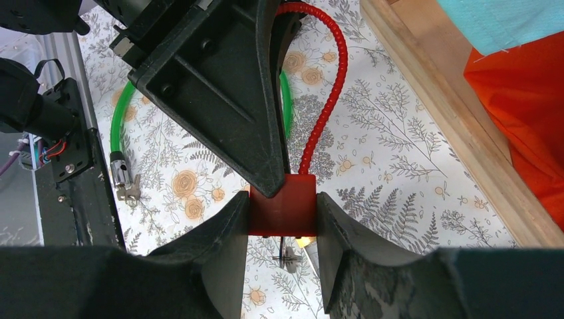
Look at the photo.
Relative to the camera, is the surface at (147, 78) nearer than the surface at (287, 62)? -> yes
I want to know how far the surface at (370, 179) is from the camera. Give it in cm. Just the number. -> 34.9
Which is further off, the surface at (171, 107) or the surface at (457, 193)? -> surface at (457, 193)
What's the depth to the surface at (499, 228) in cm? Just the number. -> 30.1
Report the depth value at the surface at (439, 47). Give it in cm. Just the number. -> 37.2
Distance, the surface at (287, 62) to the surface at (370, 179) in cm? Just the number. -> 21.3
